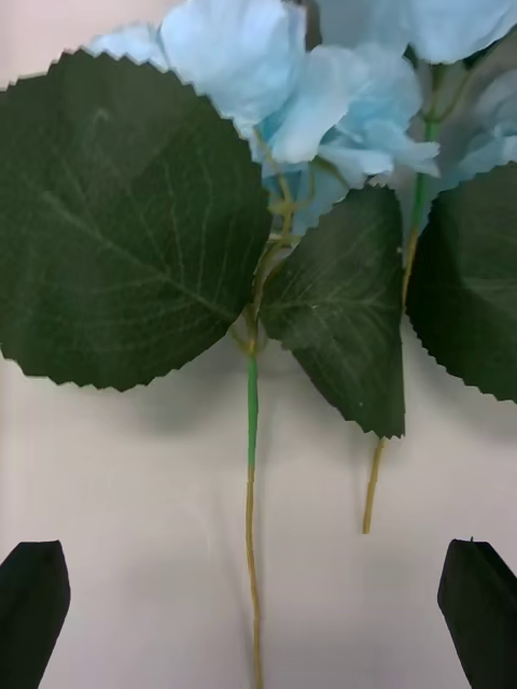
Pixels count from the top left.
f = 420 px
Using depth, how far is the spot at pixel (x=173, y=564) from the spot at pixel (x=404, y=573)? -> 4.1 inches
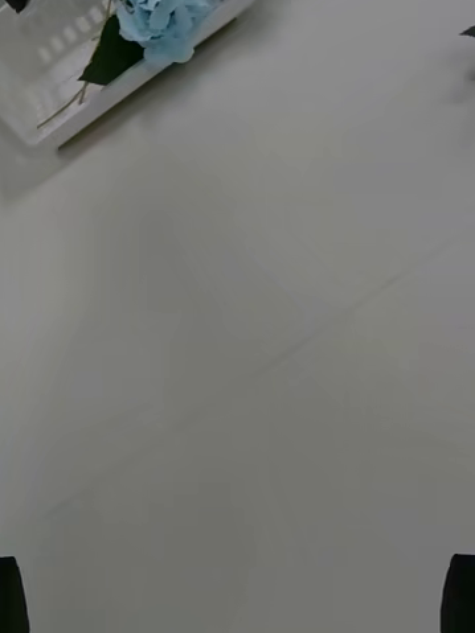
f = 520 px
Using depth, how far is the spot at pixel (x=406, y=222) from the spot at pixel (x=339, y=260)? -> 2.3 inches
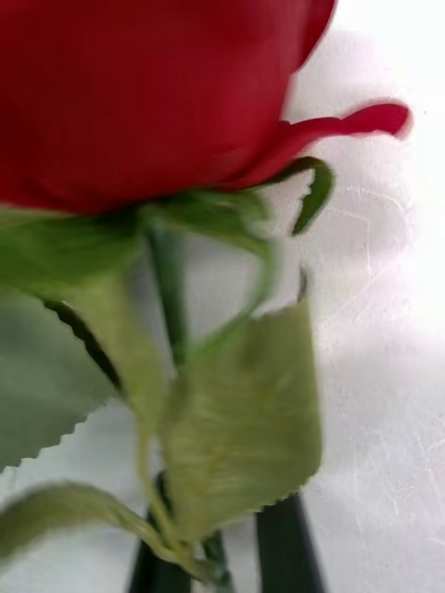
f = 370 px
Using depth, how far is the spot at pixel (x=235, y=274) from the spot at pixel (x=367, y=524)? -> 3.2 inches
